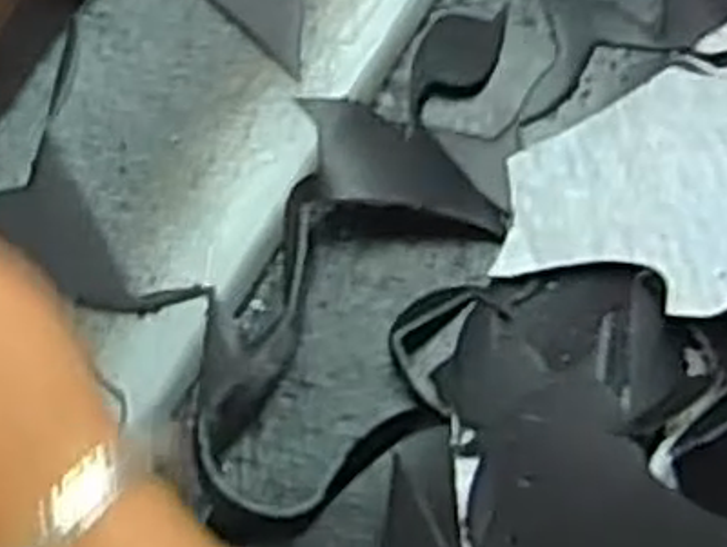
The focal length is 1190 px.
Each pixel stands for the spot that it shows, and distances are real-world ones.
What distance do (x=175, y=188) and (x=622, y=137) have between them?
172mm

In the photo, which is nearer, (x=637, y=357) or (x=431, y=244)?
(x=637, y=357)

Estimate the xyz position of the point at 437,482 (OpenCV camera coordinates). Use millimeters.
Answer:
(26, 74, 433)

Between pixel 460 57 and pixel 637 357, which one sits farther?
pixel 460 57

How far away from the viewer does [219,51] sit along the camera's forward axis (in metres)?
0.448

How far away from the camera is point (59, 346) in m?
0.281

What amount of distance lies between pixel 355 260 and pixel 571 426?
0.106 m

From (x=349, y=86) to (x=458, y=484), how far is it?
0.150 m

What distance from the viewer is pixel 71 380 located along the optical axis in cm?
27.7

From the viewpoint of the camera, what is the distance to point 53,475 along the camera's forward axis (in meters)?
0.264

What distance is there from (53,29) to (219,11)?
66 millimetres

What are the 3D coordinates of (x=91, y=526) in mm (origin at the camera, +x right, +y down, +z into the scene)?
(-59, 55, 268)

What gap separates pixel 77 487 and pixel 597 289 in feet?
0.772

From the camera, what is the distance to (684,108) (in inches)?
17.73

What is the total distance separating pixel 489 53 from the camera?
1.564ft

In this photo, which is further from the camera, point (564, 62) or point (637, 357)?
point (564, 62)

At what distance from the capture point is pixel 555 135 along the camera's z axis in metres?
0.466

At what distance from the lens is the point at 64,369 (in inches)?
10.94

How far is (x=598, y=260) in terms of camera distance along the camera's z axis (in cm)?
43.9

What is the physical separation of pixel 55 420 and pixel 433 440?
0.641 ft

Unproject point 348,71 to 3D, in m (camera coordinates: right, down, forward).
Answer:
(-0.006, -0.076, 0.442)
